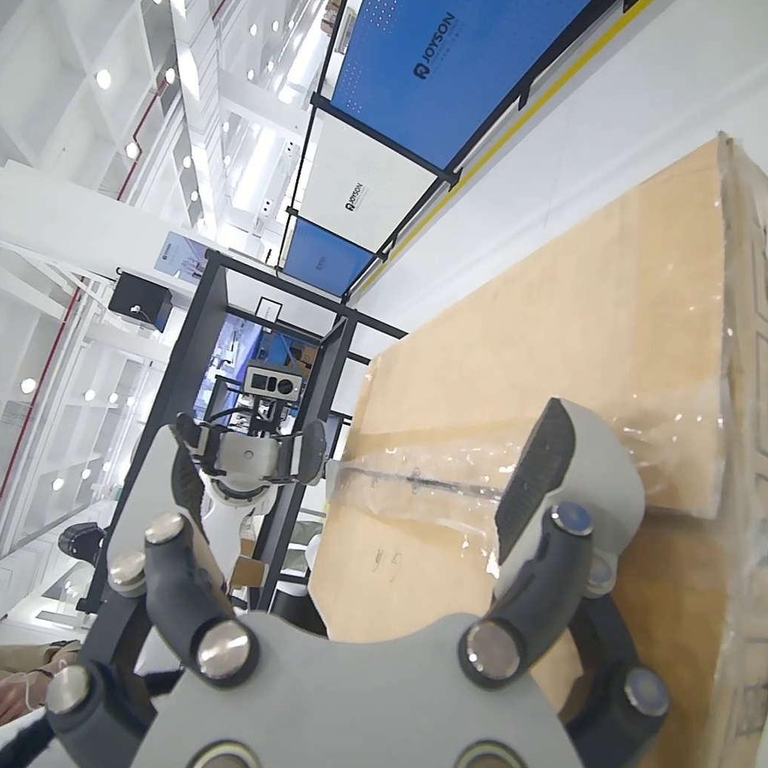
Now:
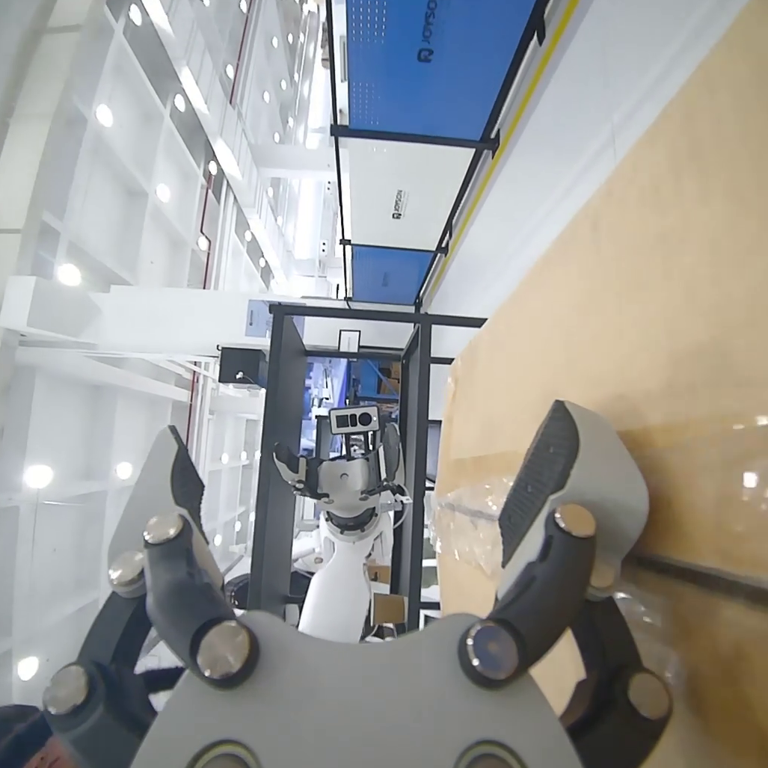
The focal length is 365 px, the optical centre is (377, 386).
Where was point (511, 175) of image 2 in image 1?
[460, 211]
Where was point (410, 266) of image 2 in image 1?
[348, 259]
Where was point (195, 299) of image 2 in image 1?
[107, 209]
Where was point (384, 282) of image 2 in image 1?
[319, 265]
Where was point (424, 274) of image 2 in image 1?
[359, 272]
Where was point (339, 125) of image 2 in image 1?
[321, 95]
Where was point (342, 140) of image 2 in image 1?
[320, 111]
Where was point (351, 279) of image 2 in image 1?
[288, 250]
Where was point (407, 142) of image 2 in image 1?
[381, 142]
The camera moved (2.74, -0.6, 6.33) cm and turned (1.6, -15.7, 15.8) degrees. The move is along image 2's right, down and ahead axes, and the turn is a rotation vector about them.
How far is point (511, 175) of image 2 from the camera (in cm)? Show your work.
Match in image 1: (460, 211)
Lens distortion: too large to triangulate
Estimated depth ≈ 195.6 cm
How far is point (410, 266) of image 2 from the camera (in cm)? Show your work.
Match in image 1: (348, 259)
Lens distortion: small
With the camera's turn undone = (348, 259) rotated by (-1.6, 15.7, -15.8) degrees = (415, 269)
Parallax in x = 415 - 410 = 5 px, too small to triangulate
Estimated depth ≈ 318.8 cm
